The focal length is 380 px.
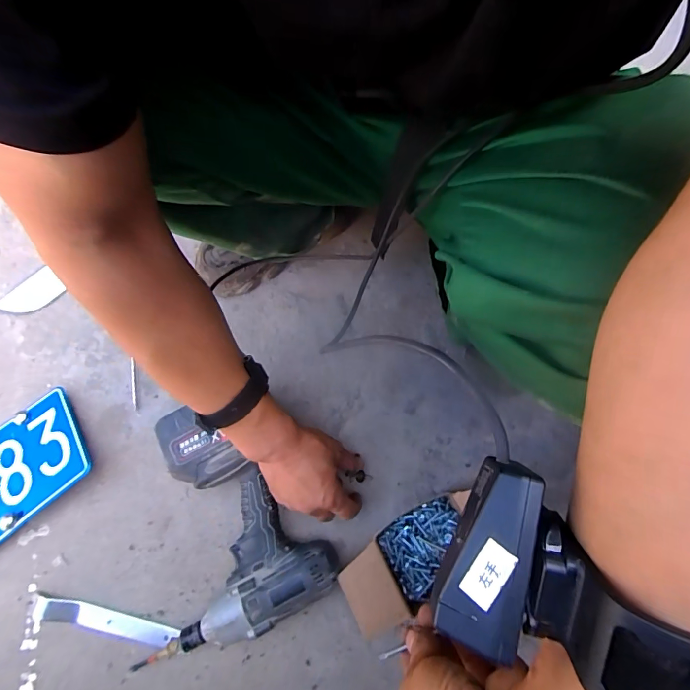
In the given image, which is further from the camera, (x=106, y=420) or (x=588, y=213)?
(x=106, y=420)

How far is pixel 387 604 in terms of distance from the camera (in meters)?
0.393

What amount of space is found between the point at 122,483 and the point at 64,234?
380 mm

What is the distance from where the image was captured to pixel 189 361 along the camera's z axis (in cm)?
30.3

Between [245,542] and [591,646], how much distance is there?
37.8 cm

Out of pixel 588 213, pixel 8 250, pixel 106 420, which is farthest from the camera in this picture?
pixel 8 250

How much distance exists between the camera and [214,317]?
12.66 inches

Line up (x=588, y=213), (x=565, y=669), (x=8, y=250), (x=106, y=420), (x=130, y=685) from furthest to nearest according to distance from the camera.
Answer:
(x=8, y=250), (x=106, y=420), (x=130, y=685), (x=588, y=213), (x=565, y=669)

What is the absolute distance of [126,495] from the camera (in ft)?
1.592

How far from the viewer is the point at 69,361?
0.545m

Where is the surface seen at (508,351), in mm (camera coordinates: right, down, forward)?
(87, 4, 205)

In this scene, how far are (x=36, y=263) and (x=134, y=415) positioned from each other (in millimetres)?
301

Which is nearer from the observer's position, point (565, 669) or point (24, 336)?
point (565, 669)

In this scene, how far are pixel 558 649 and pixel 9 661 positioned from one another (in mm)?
589

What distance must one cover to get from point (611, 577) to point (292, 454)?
0.301 meters

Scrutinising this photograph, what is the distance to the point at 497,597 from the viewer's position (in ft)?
0.469

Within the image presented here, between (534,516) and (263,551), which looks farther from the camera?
(263,551)

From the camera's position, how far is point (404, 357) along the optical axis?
54.3cm

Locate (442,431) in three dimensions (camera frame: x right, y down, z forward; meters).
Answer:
(0.130, 0.115, 0.511)

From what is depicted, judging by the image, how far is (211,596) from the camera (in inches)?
17.69

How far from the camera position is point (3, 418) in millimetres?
509

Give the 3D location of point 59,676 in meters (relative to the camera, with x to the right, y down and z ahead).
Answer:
(-0.317, 0.368, 0.427)

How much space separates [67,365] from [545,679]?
0.622 meters
